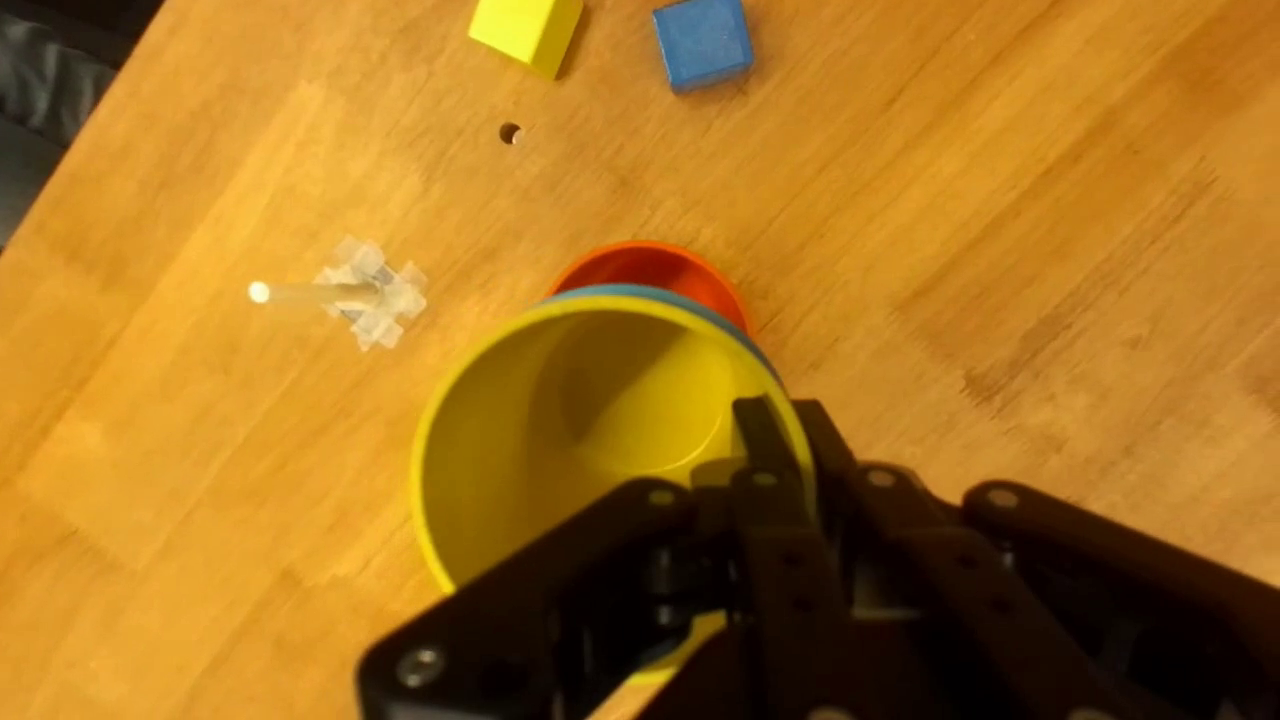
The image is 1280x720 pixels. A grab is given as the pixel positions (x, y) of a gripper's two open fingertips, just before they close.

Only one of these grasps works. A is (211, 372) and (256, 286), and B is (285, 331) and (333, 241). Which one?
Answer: B

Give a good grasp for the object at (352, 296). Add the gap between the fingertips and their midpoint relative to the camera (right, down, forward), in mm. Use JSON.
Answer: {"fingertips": [[242, 275], [359, 332]], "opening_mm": 49, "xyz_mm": [-129, -23, 277]}

